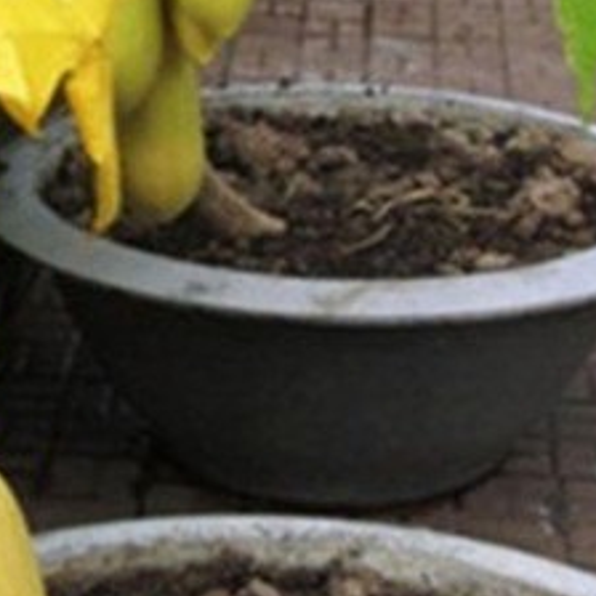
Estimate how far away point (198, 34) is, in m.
2.797
